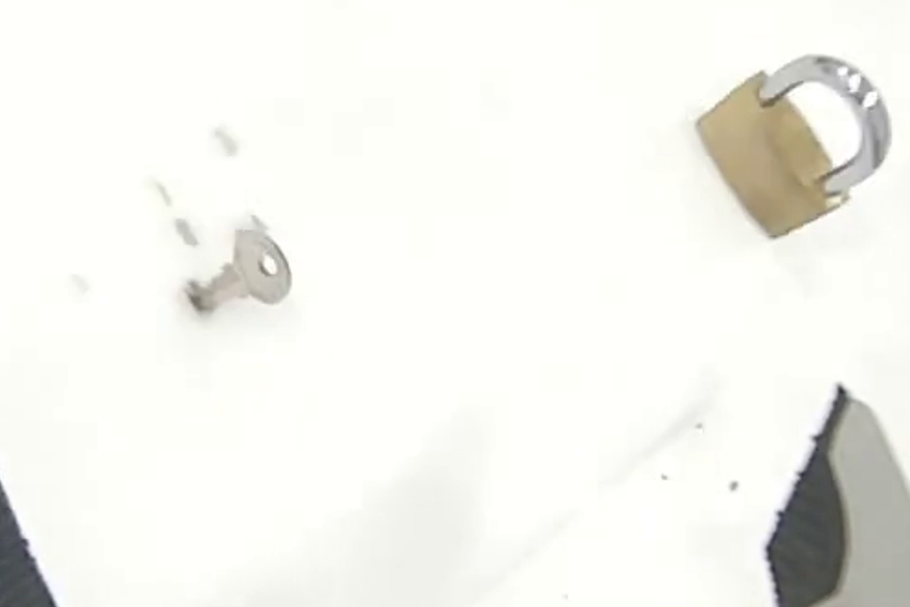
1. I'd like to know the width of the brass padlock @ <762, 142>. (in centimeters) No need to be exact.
5 centimeters
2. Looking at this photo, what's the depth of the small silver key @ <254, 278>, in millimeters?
246 millimeters
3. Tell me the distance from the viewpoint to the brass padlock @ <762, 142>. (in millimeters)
254 millimeters
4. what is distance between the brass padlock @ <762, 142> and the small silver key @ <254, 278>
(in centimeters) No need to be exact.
15 centimeters
